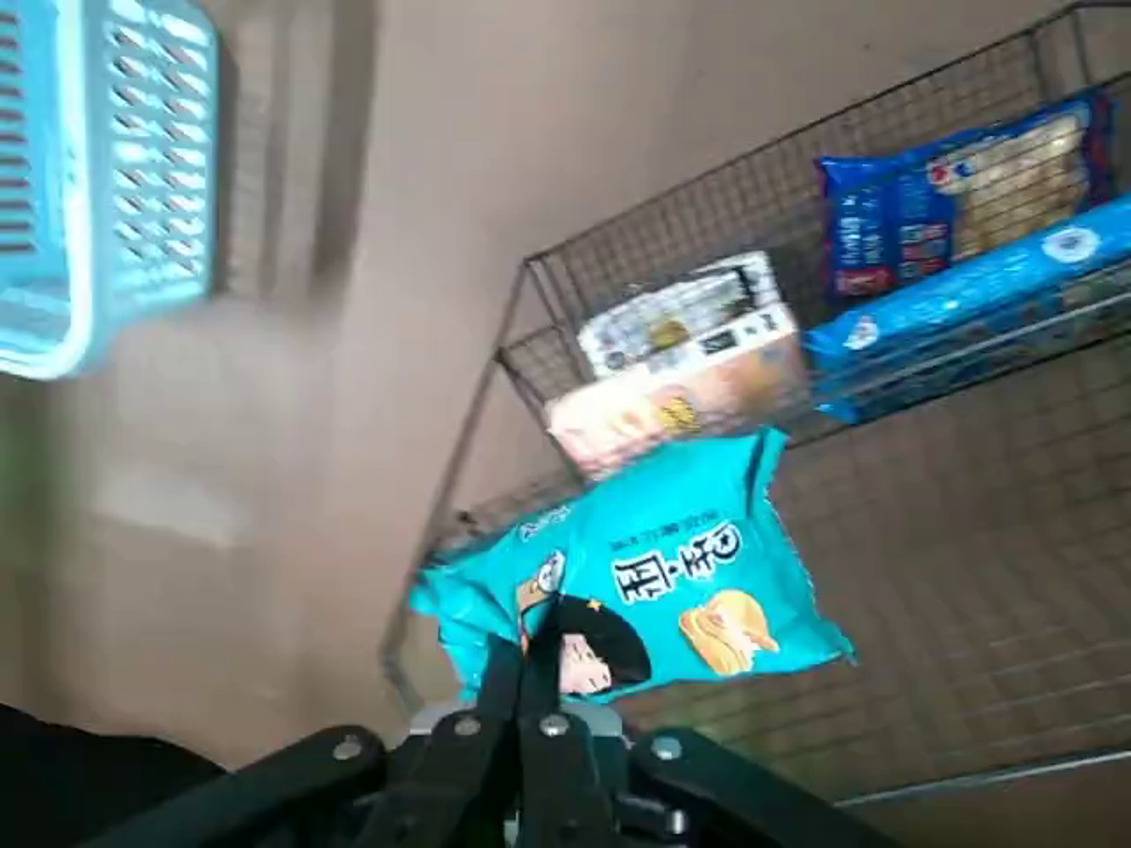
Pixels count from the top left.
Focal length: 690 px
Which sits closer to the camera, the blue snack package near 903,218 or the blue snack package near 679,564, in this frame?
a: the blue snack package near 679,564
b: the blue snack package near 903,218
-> a
